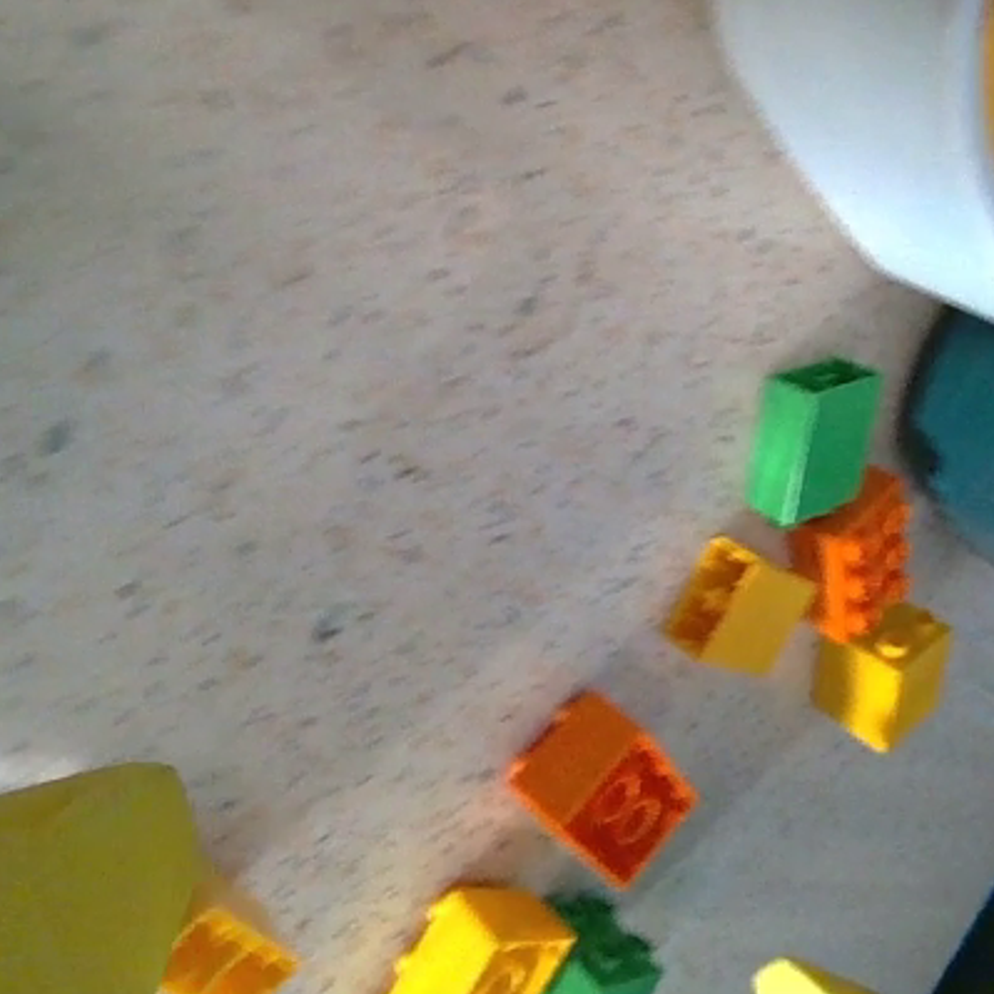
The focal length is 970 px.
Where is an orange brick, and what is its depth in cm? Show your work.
Position in the image: (601, 785)
Edge pixels: (560, 836), (647, 736)
Size in the image = √((647 − 560)² + (836 − 736)²) = 133 px
Actual size ≈ 3.1 cm
Distance from the camera = focal length × actual size / size in the image = 970 × 3.1 / 133 = 22.6 cm
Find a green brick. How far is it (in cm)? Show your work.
Position in the image: (818, 407)
Edge pixels: (799, 522), (826, 360)
Size in the image = √((826 − 799)² + (522 − 360)²) = 164 px
Actual size ≈ 4.4 cm
Distance from the camera = focal length × actual size / size in the image = 970 × 4.4 / 164 = 26.0 cm
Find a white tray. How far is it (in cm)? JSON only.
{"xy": [845, 26], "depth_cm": 15.5}
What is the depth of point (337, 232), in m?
0.156
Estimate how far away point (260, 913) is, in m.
0.186
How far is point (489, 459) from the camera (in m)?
0.198
